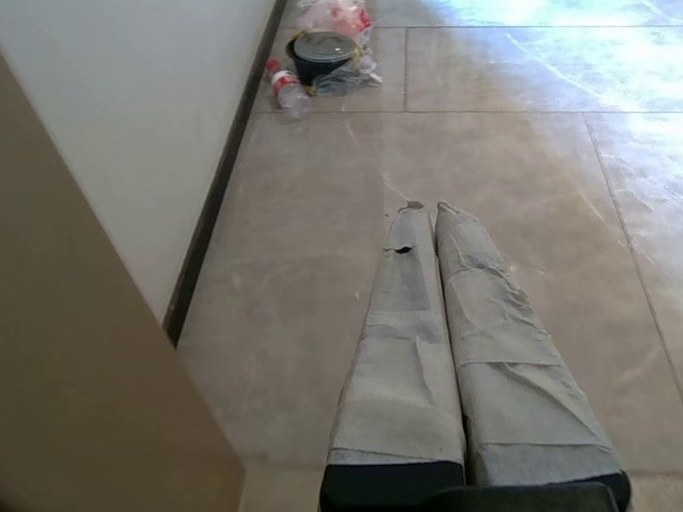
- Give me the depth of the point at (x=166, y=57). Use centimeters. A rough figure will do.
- Depth: 88 cm.
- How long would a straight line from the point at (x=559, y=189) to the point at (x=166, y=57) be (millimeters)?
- They're about 732 mm apart.
